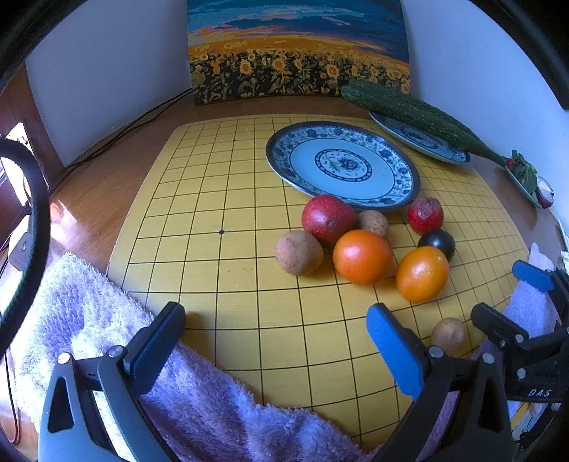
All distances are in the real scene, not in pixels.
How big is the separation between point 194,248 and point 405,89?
561mm

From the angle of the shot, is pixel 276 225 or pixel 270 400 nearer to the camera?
pixel 270 400

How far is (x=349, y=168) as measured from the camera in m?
0.187

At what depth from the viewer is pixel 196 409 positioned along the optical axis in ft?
0.244

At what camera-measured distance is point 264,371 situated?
0.312ft

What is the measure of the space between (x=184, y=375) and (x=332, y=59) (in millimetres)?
509

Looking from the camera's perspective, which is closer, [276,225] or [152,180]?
[276,225]

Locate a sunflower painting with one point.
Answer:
(295, 53)

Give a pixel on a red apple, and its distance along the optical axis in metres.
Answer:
(328, 218), 0.119 metres

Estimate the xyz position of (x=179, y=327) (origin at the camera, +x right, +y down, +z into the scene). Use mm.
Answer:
(-48, 42, 95)

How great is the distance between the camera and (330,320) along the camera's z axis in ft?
0.364

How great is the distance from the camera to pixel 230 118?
27.0cm

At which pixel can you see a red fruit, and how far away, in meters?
(425, 215), 0.129 meters

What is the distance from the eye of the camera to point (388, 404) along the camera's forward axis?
0.079 meters

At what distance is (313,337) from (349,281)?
41 millimetres

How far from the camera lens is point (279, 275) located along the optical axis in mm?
128

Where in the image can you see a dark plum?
(437, 242)

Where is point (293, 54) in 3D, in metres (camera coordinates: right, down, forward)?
(0.035, -0.355, 0.299)

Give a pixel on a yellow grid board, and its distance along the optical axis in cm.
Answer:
(221, 270), 13.0 cm

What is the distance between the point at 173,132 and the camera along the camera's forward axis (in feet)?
0.868

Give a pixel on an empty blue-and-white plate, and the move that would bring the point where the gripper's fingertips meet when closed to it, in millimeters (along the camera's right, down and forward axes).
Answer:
(341, 164), offset (63, -108, 60)

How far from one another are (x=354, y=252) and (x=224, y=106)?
0.341 m

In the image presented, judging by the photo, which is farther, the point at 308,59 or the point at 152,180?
the point at 308,59
